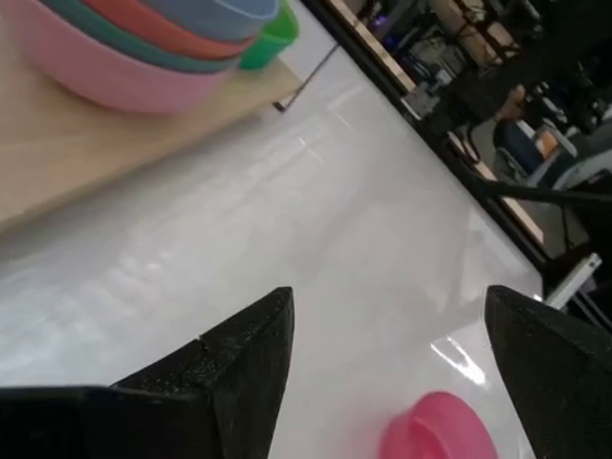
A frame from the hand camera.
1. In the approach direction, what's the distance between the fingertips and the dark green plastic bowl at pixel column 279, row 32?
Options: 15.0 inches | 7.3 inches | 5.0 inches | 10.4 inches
15.0 inches
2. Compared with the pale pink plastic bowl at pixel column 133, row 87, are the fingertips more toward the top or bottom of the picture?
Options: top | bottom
bottom
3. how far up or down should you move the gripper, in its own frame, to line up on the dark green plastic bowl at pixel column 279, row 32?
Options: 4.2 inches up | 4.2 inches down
4.2 inches up
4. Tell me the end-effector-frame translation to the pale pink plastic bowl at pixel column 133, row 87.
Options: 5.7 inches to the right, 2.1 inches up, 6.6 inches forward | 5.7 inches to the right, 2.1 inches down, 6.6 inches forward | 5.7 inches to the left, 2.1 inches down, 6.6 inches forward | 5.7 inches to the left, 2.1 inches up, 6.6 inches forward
5.7 inches to the left, 2.1 inches up, 6.6 inches forward
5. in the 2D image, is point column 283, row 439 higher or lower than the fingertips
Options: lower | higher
lower
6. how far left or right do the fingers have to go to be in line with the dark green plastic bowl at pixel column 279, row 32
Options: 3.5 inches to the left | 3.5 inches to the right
3.5 inches to the left
